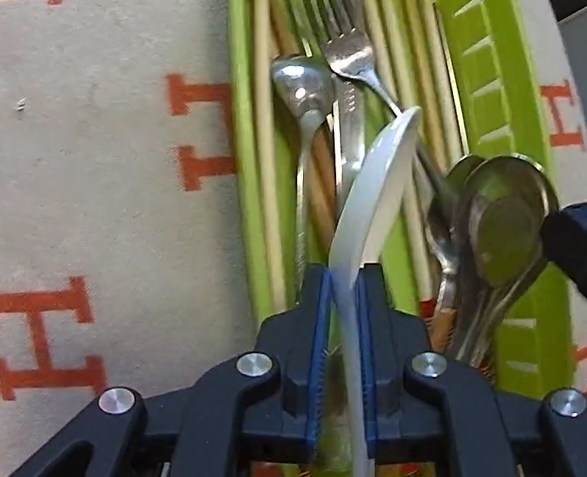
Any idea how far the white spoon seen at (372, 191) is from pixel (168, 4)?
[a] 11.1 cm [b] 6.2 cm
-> a
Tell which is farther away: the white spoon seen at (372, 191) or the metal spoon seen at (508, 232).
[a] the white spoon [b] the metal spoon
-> b
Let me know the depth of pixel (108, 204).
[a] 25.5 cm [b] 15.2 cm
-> b
